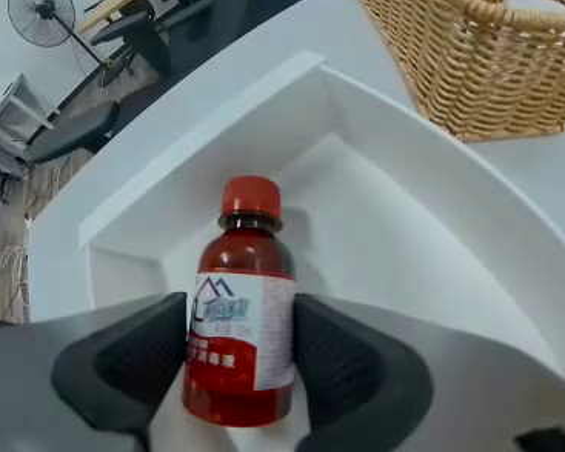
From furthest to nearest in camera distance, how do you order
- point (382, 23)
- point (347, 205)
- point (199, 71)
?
point (199, 71) → point (382, 23) → point (347, 205)

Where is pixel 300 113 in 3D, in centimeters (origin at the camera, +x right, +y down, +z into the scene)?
(1.2, -6.1, 11.9)

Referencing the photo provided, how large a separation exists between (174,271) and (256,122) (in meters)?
0.106

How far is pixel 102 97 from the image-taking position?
155.9cm

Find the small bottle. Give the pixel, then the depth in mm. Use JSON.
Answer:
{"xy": [242, 291], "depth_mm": 97}

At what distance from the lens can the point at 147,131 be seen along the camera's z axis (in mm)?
205

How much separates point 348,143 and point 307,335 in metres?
0.108

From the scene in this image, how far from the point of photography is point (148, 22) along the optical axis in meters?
0.503

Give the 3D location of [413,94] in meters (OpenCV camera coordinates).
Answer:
(0.096, -0.087, 0.141)

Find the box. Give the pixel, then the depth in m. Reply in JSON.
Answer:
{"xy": [445, 239], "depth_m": 0.111}

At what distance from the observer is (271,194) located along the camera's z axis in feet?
0.357

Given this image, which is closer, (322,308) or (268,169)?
(322,308)

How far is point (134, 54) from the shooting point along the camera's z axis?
1578mm

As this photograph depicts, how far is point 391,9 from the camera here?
127mm

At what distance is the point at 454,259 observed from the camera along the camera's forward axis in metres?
0.108

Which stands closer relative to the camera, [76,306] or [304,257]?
[304,257]

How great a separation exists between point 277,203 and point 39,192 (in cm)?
253.0

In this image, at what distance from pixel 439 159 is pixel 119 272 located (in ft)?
0.544

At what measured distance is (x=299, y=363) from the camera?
10.8 cm
